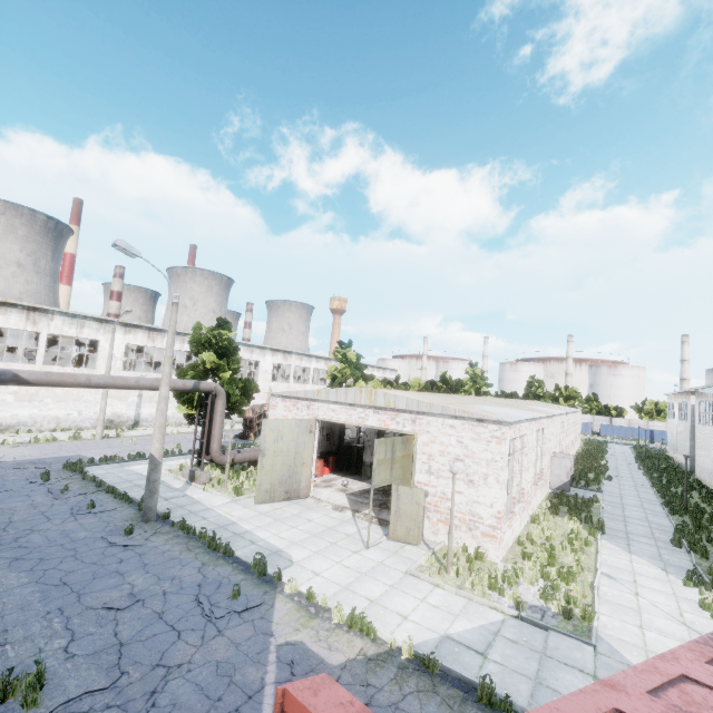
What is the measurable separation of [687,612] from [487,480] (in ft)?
20.8

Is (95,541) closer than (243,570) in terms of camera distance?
No

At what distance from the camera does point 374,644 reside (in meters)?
8.14

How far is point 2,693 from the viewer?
593cm

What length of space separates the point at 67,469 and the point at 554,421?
1192 inches

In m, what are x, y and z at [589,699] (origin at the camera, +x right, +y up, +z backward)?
(2.14, -3.15, -3.28)

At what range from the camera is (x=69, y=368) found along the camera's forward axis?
2988 centimetres

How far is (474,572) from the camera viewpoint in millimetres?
10922

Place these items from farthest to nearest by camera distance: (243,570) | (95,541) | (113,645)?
(95,541)
(243,570)
(113,645)

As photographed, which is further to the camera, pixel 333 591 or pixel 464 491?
pixel 464 491

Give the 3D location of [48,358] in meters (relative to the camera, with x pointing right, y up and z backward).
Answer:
(-37.15, -0.20, -43.00)

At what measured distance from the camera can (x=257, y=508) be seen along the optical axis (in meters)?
16.0

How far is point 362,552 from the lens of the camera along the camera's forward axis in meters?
12.6

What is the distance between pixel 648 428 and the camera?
224 ft

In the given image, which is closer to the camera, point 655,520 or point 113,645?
point 113,645

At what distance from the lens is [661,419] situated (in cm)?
6869

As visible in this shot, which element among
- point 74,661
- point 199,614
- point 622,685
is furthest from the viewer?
point 199,614

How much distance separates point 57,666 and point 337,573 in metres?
6.70

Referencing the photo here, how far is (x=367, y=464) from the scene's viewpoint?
73.7 ft

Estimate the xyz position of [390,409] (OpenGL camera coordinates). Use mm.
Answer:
(1505, -2344, -15789)

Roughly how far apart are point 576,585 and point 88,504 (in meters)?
17.9

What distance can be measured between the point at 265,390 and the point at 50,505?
3262 centimetres

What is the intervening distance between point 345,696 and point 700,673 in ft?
12.3
